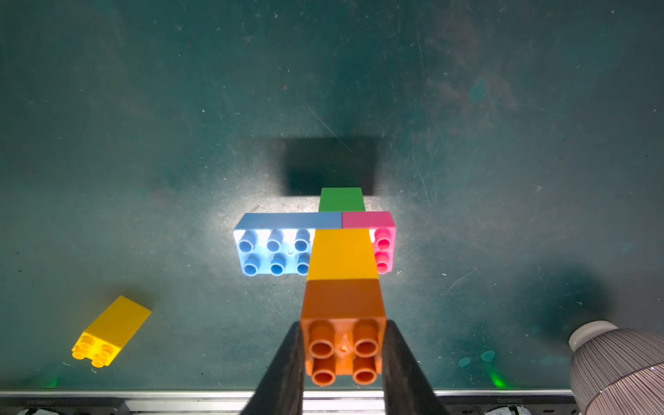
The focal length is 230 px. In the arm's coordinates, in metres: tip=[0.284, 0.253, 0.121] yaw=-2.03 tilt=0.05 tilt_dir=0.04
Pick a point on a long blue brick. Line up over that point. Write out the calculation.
Long blue brick: at (273, 248)
Spot straight below the gripper: (337, 337)
Gap right in the image ≈ -0.039 m
Gap up in the image ≈ 0.006 m
Image right, in the arm's axes = (cos(yaw), sin(yaw)) = (cos(-2.03), sin(-2.03)) = (-0.443, -0.896)
Image up, in the arm's axes = (-sin(yaw), cos(yaw)) = (0.896, -0.443)
Move = gap right * image right + gap up * image up = -0.039 * (-0.443, -0.896) + 0.006 * (0.896, -0.443) = (0.023, 0.032) m
Target = tip + move = (0.284, 0.253) + (0.023, 0.032) = (0.307, 0.285) m
Distance to move = sqrt(0.023^2 + 0.032^2) = 0.039 m
Already lined up (within 0.02 m)? 0.039 >= 0.02, so no
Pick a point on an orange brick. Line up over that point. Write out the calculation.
Orange brick: at (342, 323)
Spot straight below the gripper: (337, 337)
Gap right in the image ≈ 0.003 m
Gap up in the image ≈ 0.015 m
Image right, in the arm's axes = (cos(yaw), sin(yaw)) = (cos(-2.03), sin(-2.03)) = (-0.443, -0.896)
Image up, in the arm's axes = (-sin(yaw), cos(yaw)) = (0.896, -0.443)
Move = gap right * image right + gap up * image up = 0.003 * (-0.443, -0.896) + 0.015 * (0.896, -0.443) = (0.012, -0.009) m
Target = tip + move = (0.284, 0.253) + (0.012, -0.009) = (0.296, 0.244) m
Distance to move = sqrt(0.012^2 + (-0.009)^2) = 0.015 m
Already lined up (within 0.02 m)? 0.015 < 0.02, so yes
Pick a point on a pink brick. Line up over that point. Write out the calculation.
Pink brick: at (383, 233)
Spot straight below the gripper: (337, 337)
Gap right in the image ≈ 0.026 m
Gap up in the image ≈ 0.016 m
Image right, in the arm's axes = (cos(yaw), sin(yaw)) = (cos(-2.03), sin(-2.03)) = (-0.443, -0.896)
Image up, in the arm's axes = (-sin(yaw), cos(yaw)) = (0.896, -0.443)
Move = gap right * image right + gap up * image up = 0.026 * (-0.443, -0.896) + 0.016 * (0.896, -0.443) = (0.003, -0.030) m
Target = tip + move = (0.284, 0.253) + (0.003, -0.030) = (0.287, 0.223) m
Distance to move = sqrt(0.003^2 + (-0.030)^2) = 0.030 m
Already lined up (within 0.02 m)? 0.030 >= 0.02, so no
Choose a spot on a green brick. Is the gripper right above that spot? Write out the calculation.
Green brick: at (341, 199)
Spot straight below the gripper: (337, 337)
Gap right in the image ≈ 0.001 m
Gap up in the image ≈ 0.021 m
Image right, in the arm's axes = (cos(yaw), sin(yaw)) = (cos(-2.03), sin(-2.03)) = (-0.443, -0.896)
Image up, in the arm's axes = (-sin(yaw), cos(yaw)) = (0.896, -0.443)
Move = gap right * image right + gap up * image up = 0.001 * (-0.443, -0.896) + 0.021 * (0.896, -0.443) = (0.018, -0.010) m
Target = tip + move = (0.284, 0.253) + (0.018, -0.010) = (0.302, 0.243) m
Distance to move = sqrt(0.018^2 + (-0.010)^2) = 0.021 m
Lined up (within 0.02 m)? 0.021 >= 0.02, so no
